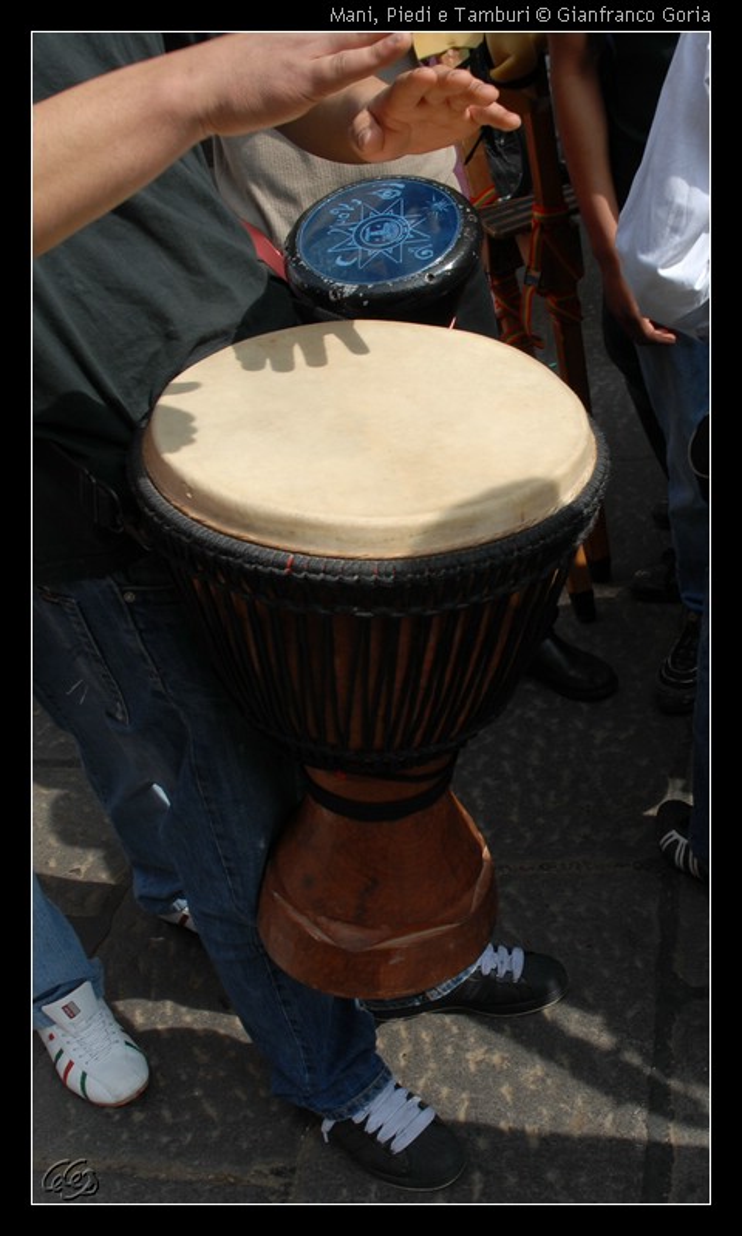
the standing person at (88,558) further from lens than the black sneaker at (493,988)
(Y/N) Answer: N
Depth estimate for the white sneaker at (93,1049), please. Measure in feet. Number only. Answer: 7.3
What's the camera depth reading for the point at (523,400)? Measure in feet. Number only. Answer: 6.1
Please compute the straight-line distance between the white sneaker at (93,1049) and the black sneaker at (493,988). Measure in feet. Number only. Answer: 1.6
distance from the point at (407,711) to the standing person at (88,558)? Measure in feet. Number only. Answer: 1.2
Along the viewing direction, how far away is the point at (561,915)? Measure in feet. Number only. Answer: 7.7
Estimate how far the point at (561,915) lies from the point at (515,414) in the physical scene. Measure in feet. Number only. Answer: 2.5
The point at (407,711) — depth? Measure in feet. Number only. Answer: 6.1
